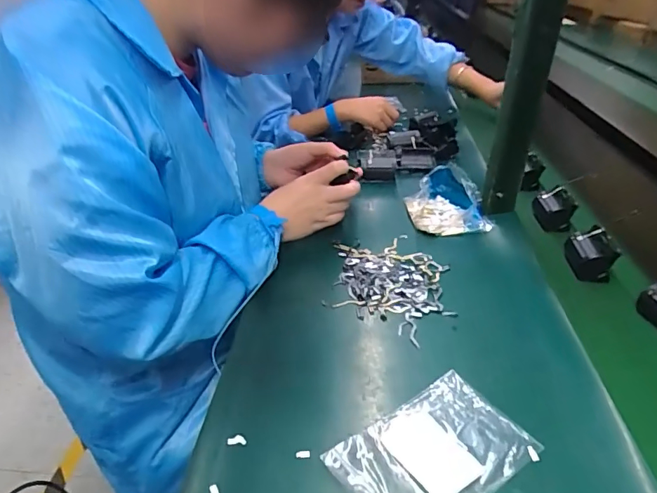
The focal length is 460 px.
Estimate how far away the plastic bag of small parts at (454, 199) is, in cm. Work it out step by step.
Edges: (404, 199), (481, 199)
True span ≈ 11.4 cm
Span in the image = 481 − 404 = 77 px
Depth = focal length × true span / span in the image = 460 × 11.4 / 77 = 68.1 cm
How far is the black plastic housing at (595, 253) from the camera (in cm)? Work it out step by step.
Edges: (594, 225), (594, 282)
True span ≈ 7.3 cm
Span in the image = 282 − 225 = 57 px
Depth = focal length × true span / span in the image = 460 × 7.3 / 57 = 58.9 cm
